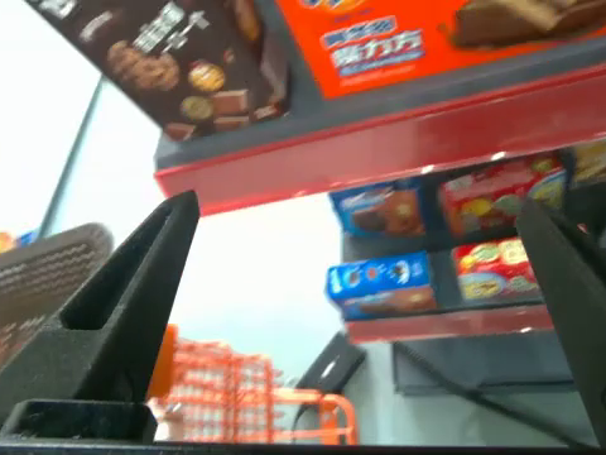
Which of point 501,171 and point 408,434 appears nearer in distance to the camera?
point 501,171

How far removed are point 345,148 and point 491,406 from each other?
2.268ft

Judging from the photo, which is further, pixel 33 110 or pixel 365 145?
pixel 33 110

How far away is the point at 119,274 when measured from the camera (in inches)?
3.72

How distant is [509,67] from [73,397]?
0.690 feet

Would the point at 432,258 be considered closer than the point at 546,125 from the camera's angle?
No

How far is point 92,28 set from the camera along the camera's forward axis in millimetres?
194

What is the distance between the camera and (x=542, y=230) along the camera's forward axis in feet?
0.349

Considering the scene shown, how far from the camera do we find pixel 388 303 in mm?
499

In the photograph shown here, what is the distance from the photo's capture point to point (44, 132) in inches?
67.82

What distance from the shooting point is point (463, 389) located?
72.0cm

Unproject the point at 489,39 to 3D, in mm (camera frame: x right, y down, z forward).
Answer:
(87, -88, 190)

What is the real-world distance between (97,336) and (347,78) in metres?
0.179

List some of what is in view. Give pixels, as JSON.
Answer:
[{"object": "cart", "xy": [243, 386]}]

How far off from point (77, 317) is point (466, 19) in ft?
0.622

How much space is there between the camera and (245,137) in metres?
0.239

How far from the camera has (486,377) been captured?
70.9cm

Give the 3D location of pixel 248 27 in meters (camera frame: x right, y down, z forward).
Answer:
(-0.026, -0.095, 0.200)
